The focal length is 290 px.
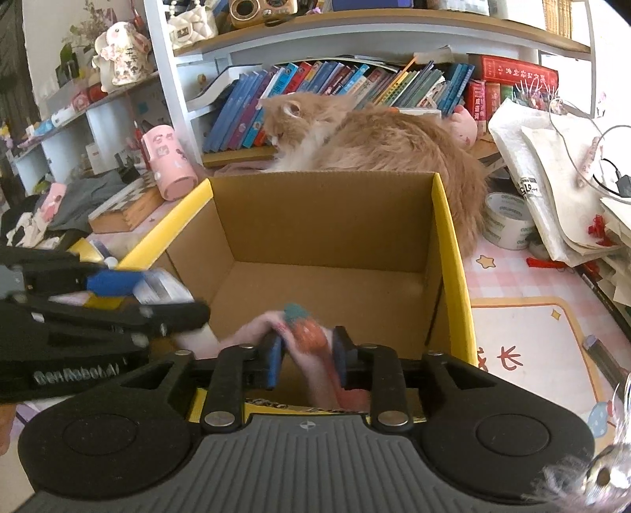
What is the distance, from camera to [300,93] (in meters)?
0.454

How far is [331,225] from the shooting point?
0.959ft

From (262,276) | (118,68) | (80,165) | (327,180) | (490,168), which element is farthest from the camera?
(80,165)

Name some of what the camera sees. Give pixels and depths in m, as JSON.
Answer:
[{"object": "white tape roll", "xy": [507, 221], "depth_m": 0.299}, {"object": "orange cat", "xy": [379, 138], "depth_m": 0.337}]

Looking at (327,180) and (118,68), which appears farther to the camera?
(118,68)

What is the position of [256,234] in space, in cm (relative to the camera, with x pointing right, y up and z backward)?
(-5.4, 3.2, -32.6)

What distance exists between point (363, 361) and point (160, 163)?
1.933 ft

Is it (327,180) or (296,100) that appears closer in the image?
(327,180)

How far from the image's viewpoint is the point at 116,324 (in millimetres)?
91

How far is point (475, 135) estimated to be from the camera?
1.550 ft

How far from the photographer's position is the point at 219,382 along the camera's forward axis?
70mm

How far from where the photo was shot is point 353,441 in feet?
0.163

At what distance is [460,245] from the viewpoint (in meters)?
0.301

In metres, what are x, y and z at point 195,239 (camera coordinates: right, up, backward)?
(-0.110, 0.024, -0.284)

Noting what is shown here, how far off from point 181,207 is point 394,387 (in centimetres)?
25.1

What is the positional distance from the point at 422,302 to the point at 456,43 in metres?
0.658

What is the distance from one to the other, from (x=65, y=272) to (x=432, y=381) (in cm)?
18.8

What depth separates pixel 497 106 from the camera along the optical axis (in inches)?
19.30
